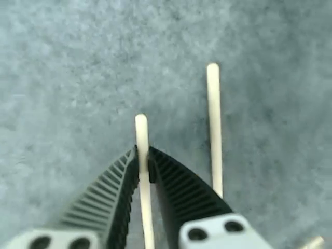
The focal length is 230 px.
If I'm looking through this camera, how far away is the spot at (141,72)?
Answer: 12.9 cm
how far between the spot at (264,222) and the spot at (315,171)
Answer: 5.4 cm
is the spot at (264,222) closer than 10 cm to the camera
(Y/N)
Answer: N
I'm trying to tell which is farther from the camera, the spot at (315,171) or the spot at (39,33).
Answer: The spot at (315,171)
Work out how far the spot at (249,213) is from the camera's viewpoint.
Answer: 17.8 cm
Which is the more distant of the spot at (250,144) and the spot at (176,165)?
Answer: The spot at (250,144)
